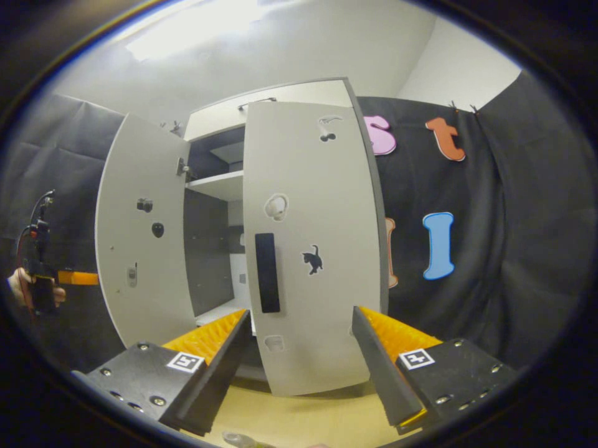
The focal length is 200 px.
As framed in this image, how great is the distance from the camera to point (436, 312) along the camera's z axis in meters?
0.67

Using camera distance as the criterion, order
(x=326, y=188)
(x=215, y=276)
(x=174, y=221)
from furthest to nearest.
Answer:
(x=215, y=276) → (x=174, y=221) → (x=326, y=188)

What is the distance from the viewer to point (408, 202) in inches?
28.20

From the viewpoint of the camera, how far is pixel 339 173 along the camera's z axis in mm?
357

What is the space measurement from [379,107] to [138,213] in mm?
1035

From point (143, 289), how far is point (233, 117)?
1.782 feet

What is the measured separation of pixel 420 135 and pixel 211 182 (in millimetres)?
877

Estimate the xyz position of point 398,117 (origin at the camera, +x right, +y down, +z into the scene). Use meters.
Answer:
(0.462, -0.571, 0.727)

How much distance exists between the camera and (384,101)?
2.451 ft

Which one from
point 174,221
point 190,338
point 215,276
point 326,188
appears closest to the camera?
point 190,338

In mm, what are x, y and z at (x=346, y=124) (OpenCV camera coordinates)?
(103, -245, 376)

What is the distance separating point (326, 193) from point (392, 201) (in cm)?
50.4

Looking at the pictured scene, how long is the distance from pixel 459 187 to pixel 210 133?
38.76 inches

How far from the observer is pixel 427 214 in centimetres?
69.9

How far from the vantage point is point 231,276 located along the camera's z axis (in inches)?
28.58

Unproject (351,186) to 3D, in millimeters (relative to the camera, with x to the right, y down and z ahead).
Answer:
(99, -81, 361)

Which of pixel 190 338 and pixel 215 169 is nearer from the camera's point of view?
pixel 190 338

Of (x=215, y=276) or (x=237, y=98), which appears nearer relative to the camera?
(x=237, y=98)

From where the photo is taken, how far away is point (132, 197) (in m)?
0.30

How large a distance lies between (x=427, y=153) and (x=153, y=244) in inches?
40.65

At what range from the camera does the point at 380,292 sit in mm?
352

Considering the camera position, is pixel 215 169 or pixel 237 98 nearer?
pixel 237 98

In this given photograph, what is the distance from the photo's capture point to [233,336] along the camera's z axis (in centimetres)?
10.3
